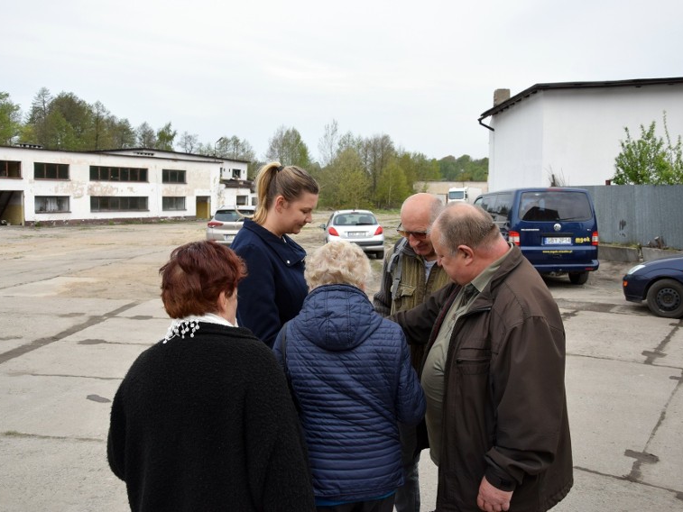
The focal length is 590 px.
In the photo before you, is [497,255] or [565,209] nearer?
[497,255]

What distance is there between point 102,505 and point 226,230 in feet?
64.8

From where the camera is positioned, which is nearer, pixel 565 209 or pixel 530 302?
pixel 530 302

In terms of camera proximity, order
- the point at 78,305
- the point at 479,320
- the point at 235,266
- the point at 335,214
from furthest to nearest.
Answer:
the point at 335,214 > the point at 78,305 > the point at 479,320 > the point at 235,266

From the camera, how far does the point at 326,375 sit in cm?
224

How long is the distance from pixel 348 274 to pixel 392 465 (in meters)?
0.77

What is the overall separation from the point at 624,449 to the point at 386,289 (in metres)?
2.62

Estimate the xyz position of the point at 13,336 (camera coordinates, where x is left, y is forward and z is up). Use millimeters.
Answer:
(4751, 8501, -1168)

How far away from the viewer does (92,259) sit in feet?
63.8

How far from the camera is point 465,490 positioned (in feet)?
7.34

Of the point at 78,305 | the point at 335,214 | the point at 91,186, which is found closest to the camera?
the point at 78,305

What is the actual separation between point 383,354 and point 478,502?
64cm

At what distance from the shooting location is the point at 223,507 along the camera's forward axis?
1.69 m

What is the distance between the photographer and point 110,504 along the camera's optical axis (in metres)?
3.80

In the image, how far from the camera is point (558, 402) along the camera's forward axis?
2.10 metres

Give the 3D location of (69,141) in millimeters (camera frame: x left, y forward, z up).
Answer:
(34706, 75168, 14700)

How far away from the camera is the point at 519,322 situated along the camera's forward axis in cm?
210

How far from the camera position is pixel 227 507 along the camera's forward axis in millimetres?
1689

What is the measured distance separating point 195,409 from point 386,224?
141 ft

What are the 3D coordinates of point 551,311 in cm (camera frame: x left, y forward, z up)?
(-77, 217, -20)

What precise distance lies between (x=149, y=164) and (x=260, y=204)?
51.8 metres

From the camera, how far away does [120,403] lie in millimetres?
1820

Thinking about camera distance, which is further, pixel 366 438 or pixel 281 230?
pixel 281 230
